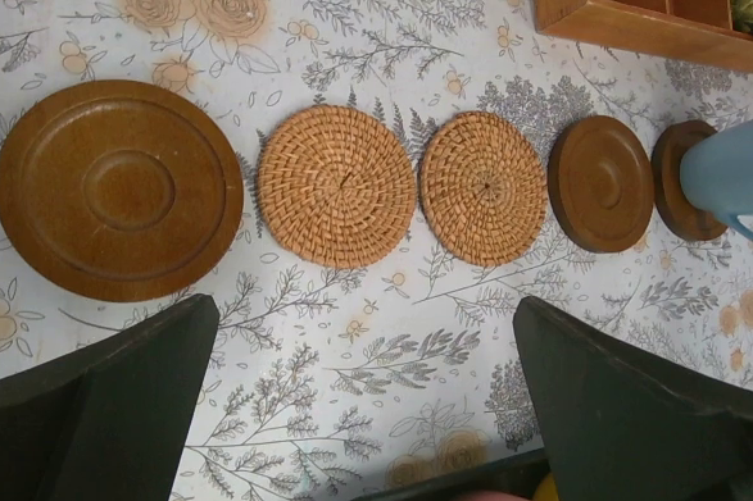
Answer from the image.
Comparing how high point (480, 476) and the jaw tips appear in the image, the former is lower.
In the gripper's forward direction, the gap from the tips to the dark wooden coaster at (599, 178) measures 20.8 cm.
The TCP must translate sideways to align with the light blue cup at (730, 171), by 28.2 cm to the right.
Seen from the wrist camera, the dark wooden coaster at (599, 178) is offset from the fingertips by 18.0 cm to the right.
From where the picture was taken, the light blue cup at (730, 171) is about 38.7 cm away.
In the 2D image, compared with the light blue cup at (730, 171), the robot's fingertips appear lower.
